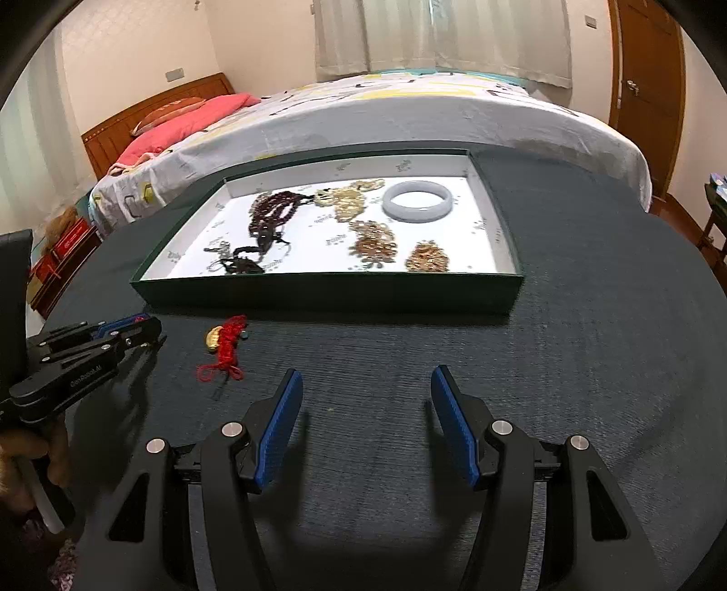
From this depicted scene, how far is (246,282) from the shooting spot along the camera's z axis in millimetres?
170

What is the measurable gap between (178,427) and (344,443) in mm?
112

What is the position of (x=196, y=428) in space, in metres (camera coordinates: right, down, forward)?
(-0.106, 0.076, 0.137)

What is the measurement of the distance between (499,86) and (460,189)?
1.101 m

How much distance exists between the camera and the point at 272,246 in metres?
0.244

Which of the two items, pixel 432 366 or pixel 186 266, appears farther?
pixel 186 266

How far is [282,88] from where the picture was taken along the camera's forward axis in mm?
1543

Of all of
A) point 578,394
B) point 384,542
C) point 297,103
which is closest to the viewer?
point 384,542

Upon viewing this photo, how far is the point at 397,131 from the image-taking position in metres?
0.437

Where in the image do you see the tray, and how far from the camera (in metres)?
[327,291], 0.166 metres

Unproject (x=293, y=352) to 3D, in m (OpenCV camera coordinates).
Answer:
(-0.045, 0.029, 0.166)

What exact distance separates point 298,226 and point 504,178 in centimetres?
25.9

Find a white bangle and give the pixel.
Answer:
(417, 206)

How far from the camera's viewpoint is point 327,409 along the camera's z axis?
139mm

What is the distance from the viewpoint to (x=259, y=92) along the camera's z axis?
1578 mm

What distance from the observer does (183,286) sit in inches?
7.23

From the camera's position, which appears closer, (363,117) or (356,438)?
(356,438)

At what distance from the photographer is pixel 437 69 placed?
47.78 inches

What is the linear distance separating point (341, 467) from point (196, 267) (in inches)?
9.39
